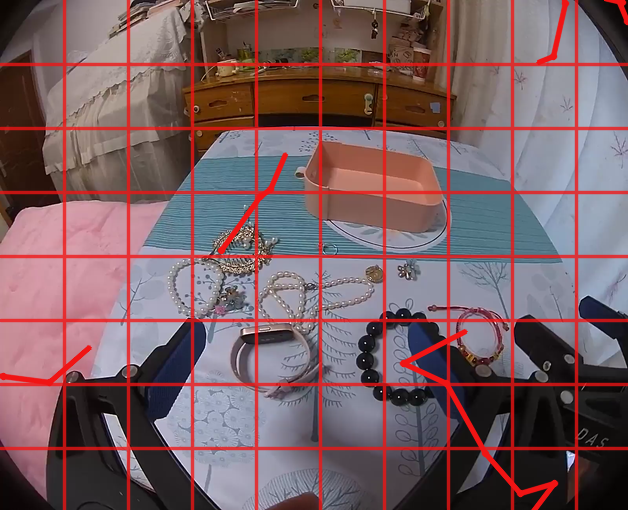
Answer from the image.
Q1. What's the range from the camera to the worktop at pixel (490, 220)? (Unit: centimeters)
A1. about 30.2 cm

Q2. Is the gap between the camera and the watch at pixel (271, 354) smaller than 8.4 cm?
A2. no

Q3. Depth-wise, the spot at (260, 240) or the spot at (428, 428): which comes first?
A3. the spot at (428, 428)

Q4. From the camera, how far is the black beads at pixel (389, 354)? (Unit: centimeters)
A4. about 18.8 cm

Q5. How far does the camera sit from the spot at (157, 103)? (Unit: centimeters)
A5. about 81.6 cm

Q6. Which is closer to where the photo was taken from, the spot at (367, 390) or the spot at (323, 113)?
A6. the spot at (367, 390)

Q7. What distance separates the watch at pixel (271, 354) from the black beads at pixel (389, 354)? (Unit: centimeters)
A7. about 10.3 cm

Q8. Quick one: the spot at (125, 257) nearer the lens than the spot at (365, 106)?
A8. yes

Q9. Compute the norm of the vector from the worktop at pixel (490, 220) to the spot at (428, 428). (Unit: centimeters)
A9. about 31.8 cm

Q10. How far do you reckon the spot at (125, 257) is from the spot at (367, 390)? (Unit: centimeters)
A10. about 53.4 cm

